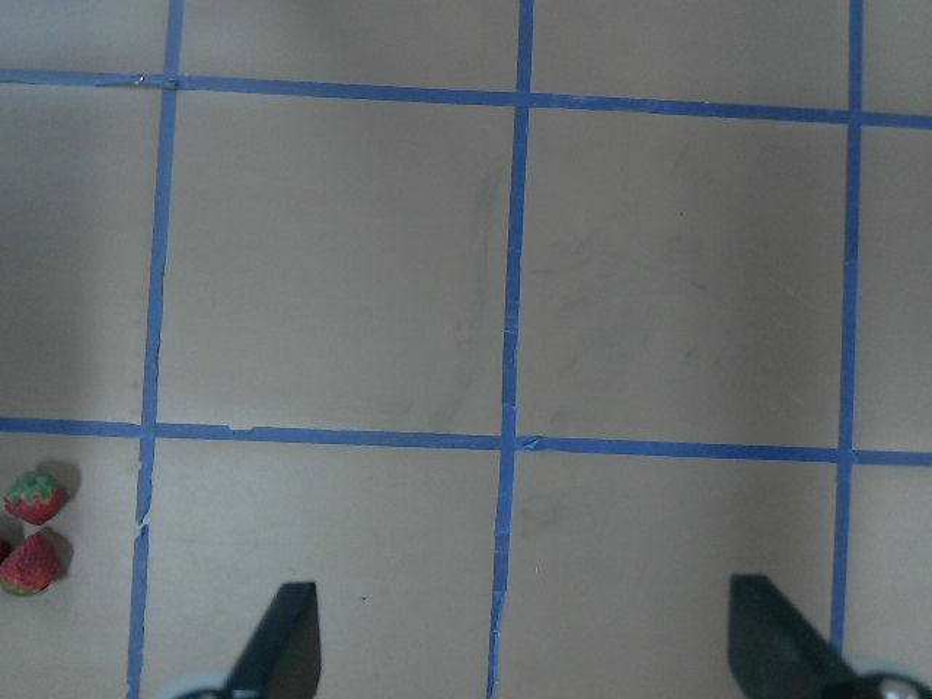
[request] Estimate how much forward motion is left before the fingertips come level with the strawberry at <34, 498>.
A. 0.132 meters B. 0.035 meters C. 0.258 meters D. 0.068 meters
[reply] C.
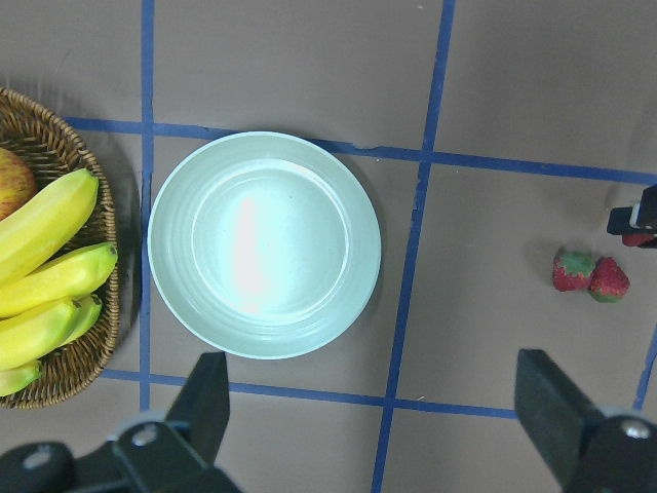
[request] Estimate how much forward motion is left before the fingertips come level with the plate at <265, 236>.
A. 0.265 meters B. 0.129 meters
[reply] A.
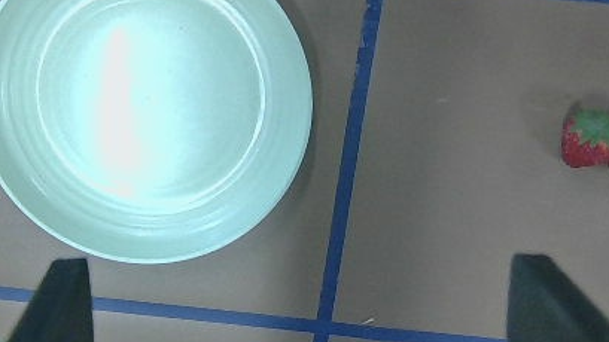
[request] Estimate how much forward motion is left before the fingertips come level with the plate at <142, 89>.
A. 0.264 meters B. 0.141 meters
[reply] A.
